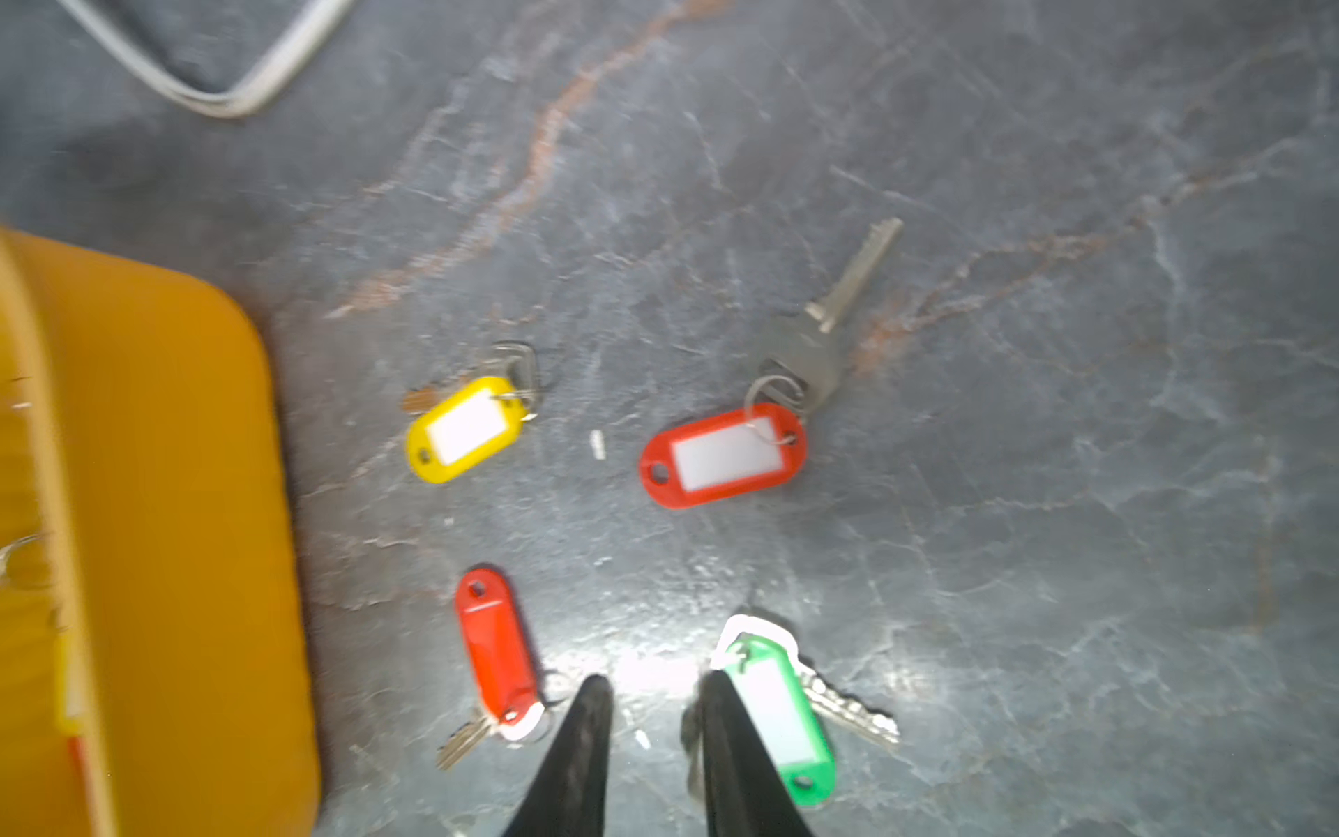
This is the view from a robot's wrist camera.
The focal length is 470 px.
Input: If the wrist camera rolled 180 degrees about its lens axis, on which side of the silver key located at (797, 344) would the yellow tag located at (467, 428) appear, left or right?
Output: right
Input: Of the yellow tag located at (467, 428) or the silver key located at (797, 344), which would a left-moving sweep hit last?
Output: the yellow tag
